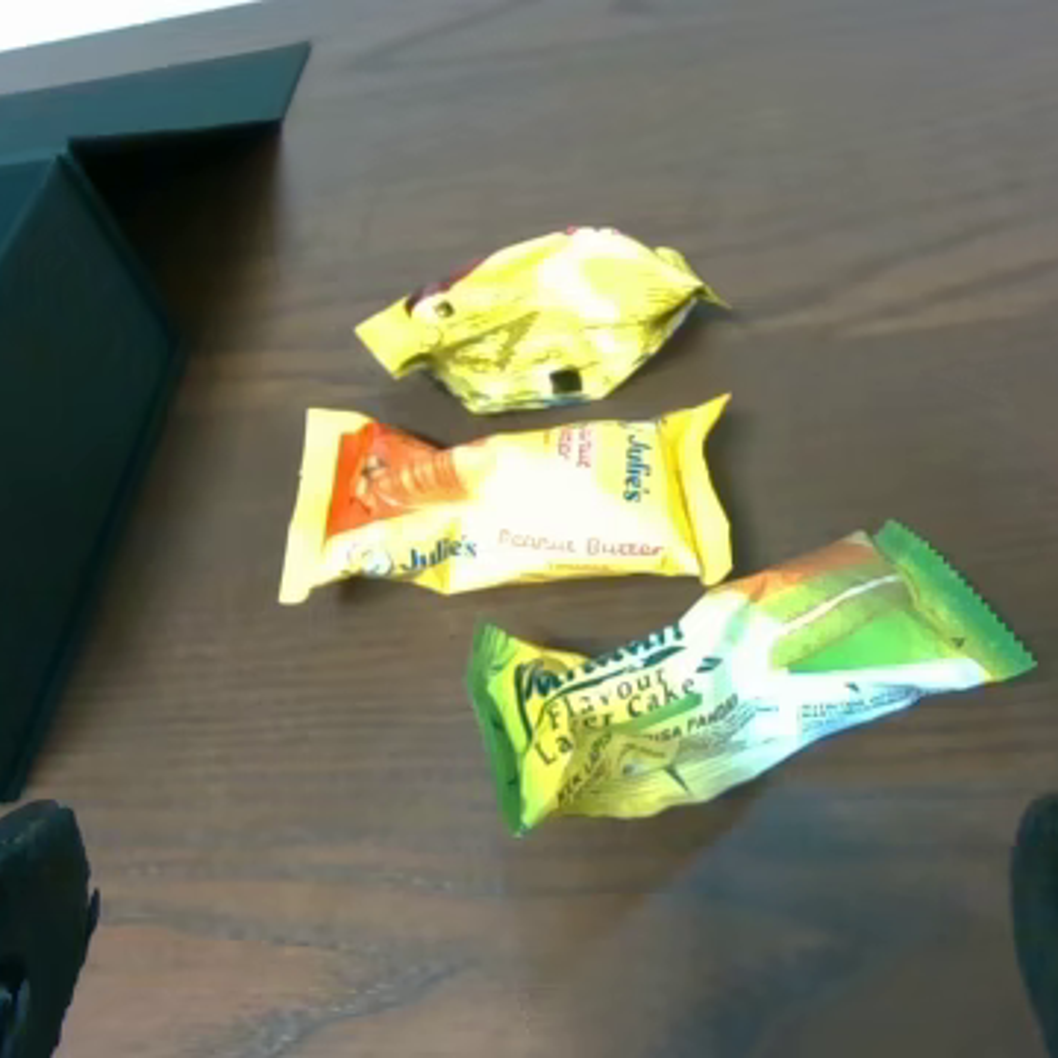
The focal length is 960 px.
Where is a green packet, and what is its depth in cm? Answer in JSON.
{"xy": [821, 642], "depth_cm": 20.9}
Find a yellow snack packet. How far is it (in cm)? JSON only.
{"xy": [565, 501], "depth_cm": 25.2}
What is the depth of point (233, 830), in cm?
23.0
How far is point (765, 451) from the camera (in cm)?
27.4
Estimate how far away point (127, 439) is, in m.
0.309
